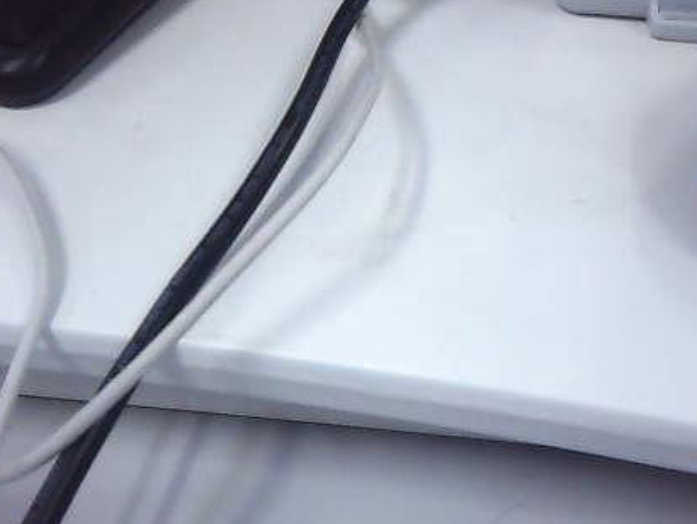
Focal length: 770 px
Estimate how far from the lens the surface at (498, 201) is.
Approximately 0.199 m
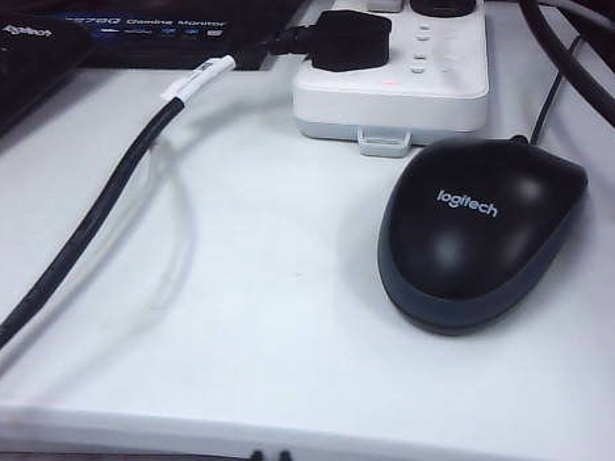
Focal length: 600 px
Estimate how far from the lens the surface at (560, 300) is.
Approximately 0.201 m
